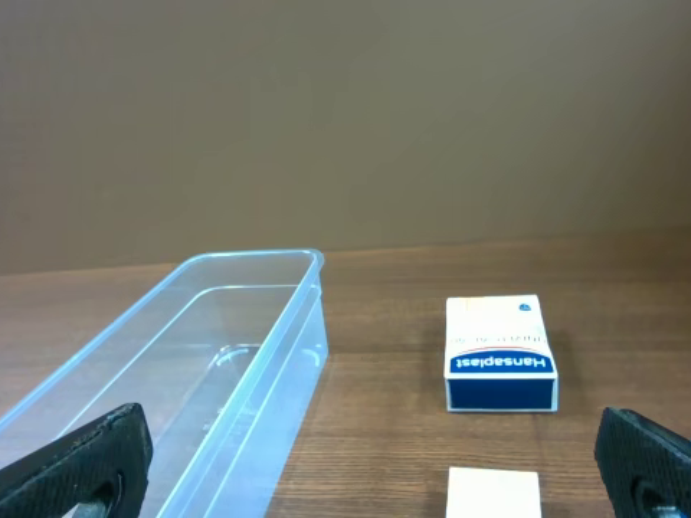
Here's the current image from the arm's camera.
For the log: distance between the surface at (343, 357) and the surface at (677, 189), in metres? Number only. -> 0.454
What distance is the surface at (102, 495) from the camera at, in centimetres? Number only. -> 8.4
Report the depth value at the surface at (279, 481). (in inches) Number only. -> 12.6
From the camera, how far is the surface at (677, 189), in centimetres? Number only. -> 53.3
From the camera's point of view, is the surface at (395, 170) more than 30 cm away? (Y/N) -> Y
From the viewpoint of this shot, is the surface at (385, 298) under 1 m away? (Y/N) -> Y
